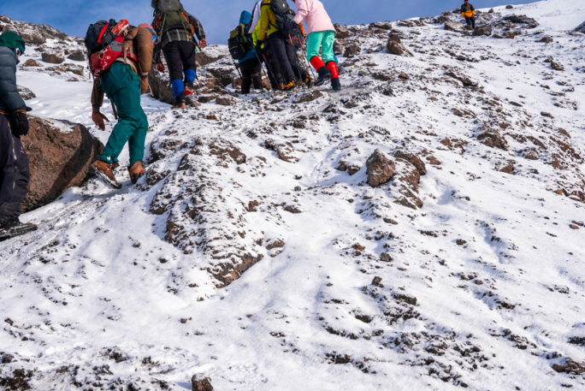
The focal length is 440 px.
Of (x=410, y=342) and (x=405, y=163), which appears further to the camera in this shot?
(x=405, y=163)

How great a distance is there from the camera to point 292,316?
10.2ft

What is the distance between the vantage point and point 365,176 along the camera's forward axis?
5252 millimetres

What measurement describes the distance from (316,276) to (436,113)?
219 inches

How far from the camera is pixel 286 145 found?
242 inches

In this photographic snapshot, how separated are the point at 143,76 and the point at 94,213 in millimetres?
2129

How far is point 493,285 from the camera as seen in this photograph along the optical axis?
138 inches

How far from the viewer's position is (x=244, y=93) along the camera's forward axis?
10.5m

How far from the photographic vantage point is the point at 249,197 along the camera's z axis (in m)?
4.68

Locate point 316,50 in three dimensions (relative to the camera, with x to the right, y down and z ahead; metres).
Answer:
(0.47, -2.90, 8.96)

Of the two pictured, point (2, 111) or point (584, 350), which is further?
point (2, 111)

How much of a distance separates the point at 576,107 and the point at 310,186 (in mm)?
8669

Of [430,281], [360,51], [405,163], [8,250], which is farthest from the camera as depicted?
[360,51]

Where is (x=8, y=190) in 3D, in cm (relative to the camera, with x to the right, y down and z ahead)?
(-300, -5, 465)

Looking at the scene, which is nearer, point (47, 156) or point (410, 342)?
point (410, 342)

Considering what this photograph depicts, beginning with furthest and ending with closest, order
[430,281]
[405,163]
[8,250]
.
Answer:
[405,163] > [8,250] > [430,281]

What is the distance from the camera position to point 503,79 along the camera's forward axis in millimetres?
12690

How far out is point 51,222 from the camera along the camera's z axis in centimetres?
480

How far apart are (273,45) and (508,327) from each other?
25.1 feet

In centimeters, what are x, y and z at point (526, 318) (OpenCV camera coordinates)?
(164, 86, 310)

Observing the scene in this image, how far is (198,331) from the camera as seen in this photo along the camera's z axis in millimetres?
2997

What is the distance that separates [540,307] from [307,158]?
346 cm

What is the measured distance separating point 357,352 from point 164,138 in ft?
15.3
